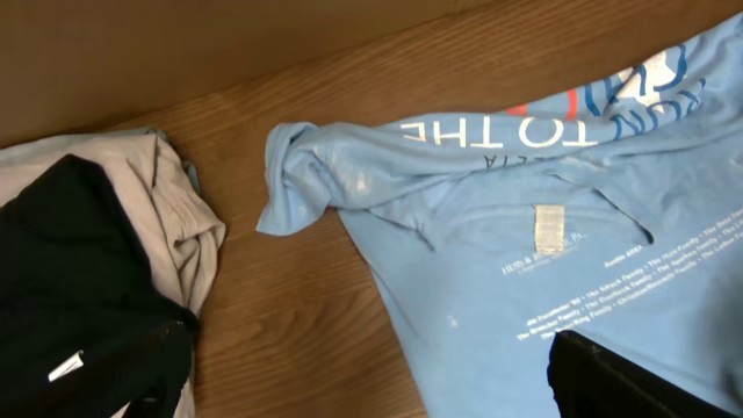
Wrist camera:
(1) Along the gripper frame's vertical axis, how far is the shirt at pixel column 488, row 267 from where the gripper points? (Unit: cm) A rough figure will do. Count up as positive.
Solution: -14
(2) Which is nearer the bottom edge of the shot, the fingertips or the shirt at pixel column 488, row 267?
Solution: the fingertips
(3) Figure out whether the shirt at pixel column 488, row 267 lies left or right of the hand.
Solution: right
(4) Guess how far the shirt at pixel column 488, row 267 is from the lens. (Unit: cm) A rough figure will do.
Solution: 37
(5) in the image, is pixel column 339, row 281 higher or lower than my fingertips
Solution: higher
